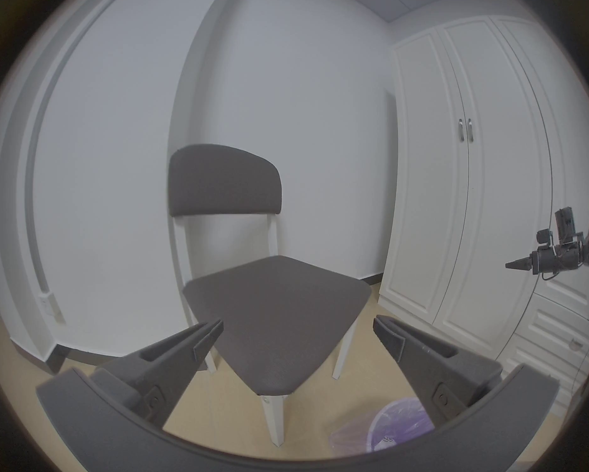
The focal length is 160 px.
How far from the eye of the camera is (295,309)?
0.31m

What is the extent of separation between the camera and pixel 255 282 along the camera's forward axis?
0.40 meters

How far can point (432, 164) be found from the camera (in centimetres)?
62.0

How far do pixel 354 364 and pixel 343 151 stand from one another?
1.09m

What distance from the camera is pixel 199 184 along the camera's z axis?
37.6 cm

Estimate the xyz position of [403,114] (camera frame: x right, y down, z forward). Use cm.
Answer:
(62.3, -69.9, 69.9)

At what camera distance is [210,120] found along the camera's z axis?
0.57 m

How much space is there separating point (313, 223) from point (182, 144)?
2.338 ft

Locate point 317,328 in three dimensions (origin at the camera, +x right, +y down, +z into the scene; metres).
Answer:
(0.039, 0.160, 0.257)

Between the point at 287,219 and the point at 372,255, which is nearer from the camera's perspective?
the point at 287,219

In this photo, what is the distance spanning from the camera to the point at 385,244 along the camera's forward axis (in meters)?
1.22

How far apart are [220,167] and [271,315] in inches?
15.92

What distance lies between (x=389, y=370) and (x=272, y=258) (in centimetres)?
69.4

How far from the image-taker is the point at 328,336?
9.44 inches

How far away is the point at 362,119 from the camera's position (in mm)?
884

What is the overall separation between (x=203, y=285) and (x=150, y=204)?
26.0 cm

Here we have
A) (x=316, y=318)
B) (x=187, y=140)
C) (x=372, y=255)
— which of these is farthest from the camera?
(x=372, y=255)

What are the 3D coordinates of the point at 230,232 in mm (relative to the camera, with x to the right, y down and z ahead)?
(-287, -18, 709)

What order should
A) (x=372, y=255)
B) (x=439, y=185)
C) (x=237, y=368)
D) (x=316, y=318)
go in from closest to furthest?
(x=237, y=368) < (x=316, y=318) < (x=439, y=185) < (x=372, y=255)

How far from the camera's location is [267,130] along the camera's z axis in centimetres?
68.0

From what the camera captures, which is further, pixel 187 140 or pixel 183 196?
pixel 187 140

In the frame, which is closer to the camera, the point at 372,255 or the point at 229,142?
the point at 229,142

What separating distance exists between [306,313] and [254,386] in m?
0.16
